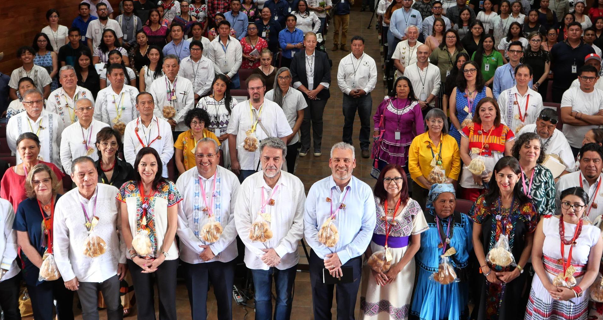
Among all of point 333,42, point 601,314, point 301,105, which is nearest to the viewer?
point 601,314

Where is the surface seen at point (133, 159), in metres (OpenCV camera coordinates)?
(-1.53, 0.00, 5.21)

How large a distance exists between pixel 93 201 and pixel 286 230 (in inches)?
52.0

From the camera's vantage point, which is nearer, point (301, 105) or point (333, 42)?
point (301, 105)

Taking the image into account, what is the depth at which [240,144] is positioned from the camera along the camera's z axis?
5.56 metres

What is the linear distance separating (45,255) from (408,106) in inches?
143

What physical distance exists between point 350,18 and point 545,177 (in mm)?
11699

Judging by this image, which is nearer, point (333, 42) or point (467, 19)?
point (467, 19)

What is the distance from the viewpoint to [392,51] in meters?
9.41

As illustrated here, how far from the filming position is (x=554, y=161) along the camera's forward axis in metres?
4.72

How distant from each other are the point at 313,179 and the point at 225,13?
371cm

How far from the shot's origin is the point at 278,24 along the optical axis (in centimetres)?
917

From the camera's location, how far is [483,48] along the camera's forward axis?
7.49m

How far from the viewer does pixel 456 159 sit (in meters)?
5.01

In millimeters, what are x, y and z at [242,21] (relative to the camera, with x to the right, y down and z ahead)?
(-921, -2163, 9031)

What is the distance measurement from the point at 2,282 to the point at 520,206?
11.6 feet

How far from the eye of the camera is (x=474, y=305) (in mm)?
4319

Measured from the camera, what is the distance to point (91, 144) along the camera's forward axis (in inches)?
201

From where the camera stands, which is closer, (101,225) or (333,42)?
(101,225)

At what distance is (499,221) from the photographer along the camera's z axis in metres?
3.86

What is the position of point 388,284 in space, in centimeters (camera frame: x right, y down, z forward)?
(60, 86, 403)

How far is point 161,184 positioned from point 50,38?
5.53m

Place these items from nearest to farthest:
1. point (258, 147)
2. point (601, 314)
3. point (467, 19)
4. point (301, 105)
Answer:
point (601, 314)
point (258, 147)
point (301, 105)
point (467, 19)
